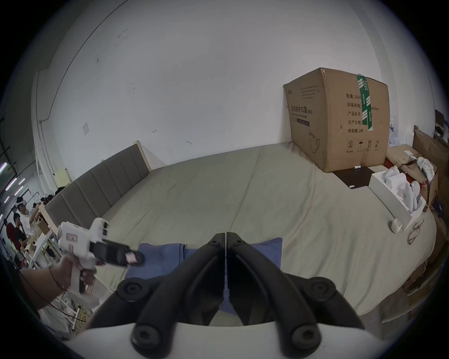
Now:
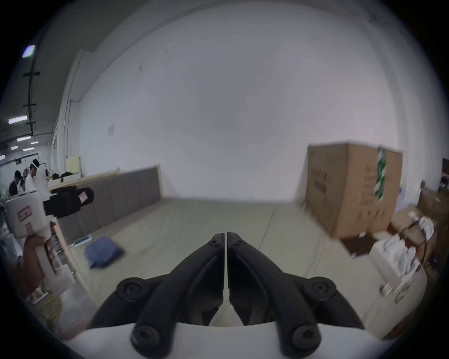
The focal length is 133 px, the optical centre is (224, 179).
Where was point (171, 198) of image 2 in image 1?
[158, 168]
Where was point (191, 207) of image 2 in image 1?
[177, 171]
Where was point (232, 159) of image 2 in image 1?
[207, 113]
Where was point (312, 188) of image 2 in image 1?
[296, 126]
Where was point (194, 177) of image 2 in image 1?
[174, 141]
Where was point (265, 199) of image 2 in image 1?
[249, 146]
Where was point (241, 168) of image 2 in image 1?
[218, 120]
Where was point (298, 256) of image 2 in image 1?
[289, 192]
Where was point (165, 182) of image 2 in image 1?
[149, 156]
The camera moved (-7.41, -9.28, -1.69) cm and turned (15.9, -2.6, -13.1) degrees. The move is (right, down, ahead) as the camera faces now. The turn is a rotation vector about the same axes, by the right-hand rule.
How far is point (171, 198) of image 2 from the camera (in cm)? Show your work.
Match in image 1: (158, 168)
Lens distortion: too large to triangulate
Estimated depth ≈ 137.3 cm
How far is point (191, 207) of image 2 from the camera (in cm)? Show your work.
Match in image 1: (177, 171)
Lens distortion: small
Without the rotation = (177, 171) rotated by (-15.9, 2.6, 13.1) degrees = (182, 198)
Shift in x = 182 - 191 = -9 px, too small to triangulate
Estimated depth ≈ 112.2 cm
